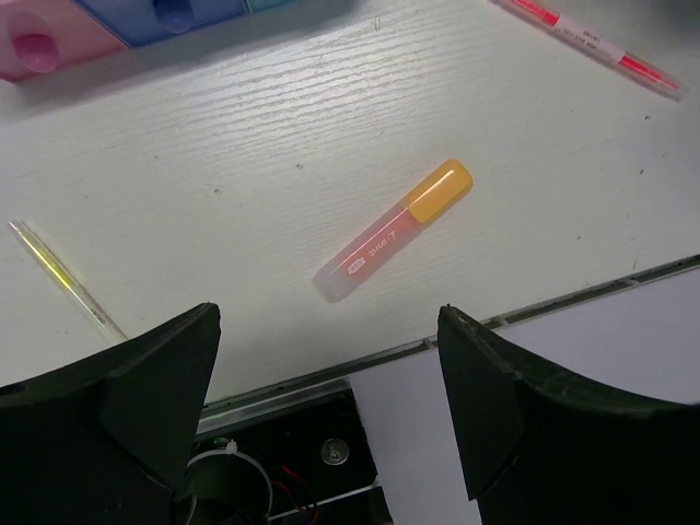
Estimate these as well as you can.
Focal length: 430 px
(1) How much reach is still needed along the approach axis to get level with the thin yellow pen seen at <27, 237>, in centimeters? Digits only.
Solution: 9.9
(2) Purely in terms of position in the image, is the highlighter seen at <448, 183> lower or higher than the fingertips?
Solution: higher
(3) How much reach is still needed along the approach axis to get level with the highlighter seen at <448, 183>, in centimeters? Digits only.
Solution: 12.8
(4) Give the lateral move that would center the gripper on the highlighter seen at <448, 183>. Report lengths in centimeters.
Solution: 7.1 right
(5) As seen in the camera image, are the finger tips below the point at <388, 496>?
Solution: no
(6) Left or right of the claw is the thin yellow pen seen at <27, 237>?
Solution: left
